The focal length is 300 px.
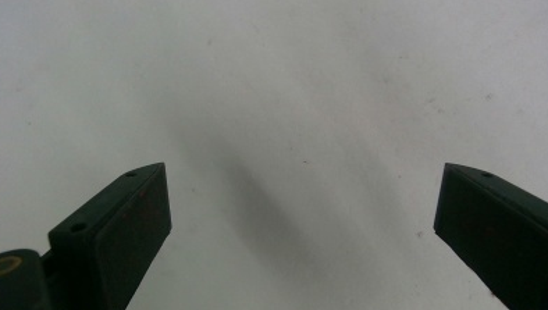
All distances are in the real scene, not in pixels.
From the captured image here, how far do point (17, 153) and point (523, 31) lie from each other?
0.739 ft

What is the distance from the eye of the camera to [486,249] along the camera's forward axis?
0.240 ft

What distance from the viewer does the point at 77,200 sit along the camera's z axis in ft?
0.444

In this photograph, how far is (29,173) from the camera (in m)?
0.136

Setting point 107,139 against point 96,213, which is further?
point 107,139

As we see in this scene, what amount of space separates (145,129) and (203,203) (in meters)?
0.041

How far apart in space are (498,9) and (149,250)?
15.8 cm

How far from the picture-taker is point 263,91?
13.0cm

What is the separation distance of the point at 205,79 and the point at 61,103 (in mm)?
65

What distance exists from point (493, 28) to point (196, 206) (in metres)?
0.146

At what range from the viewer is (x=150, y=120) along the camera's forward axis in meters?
0.132

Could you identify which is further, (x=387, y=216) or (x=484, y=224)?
(x=387, y=216)

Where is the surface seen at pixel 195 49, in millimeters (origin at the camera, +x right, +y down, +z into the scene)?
(-34, -45, 130)

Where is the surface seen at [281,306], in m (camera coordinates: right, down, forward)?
(0.003, 0.068, 0.135)

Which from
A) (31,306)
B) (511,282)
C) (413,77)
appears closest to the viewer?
(31,306)

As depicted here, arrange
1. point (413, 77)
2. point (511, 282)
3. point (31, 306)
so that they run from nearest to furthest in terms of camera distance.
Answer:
1. point (31, 306)
2. point (511, 282)
3. point (413, 77)

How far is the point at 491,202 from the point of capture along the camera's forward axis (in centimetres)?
7.1

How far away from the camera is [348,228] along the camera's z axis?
13.2 cm

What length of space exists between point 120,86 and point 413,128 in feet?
0.420

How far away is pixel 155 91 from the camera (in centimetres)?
13.1

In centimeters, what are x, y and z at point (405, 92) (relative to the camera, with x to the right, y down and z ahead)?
(5.6, -2.6, 12.8)

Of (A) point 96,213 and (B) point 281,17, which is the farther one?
(B) point 281,17

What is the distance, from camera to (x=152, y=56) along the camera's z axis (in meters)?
0.131
